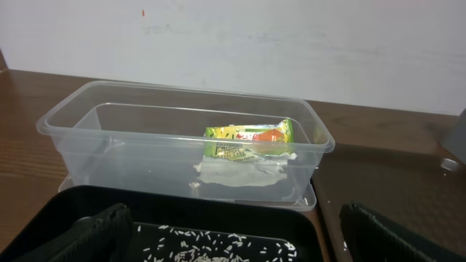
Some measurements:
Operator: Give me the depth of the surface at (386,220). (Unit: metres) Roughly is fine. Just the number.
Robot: 0.07
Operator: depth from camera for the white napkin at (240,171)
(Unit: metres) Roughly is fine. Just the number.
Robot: 0.27
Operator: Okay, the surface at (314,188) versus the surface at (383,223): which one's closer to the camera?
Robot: surface at (383,223)
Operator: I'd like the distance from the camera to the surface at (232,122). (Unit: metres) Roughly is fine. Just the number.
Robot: 0.37
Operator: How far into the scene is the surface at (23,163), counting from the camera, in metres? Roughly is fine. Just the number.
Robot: 0.32
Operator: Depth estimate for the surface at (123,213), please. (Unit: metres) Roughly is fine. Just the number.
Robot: 0.09
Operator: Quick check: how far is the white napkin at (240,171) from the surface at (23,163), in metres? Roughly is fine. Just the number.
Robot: 0.30
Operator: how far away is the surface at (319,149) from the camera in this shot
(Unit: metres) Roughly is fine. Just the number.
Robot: 0.26
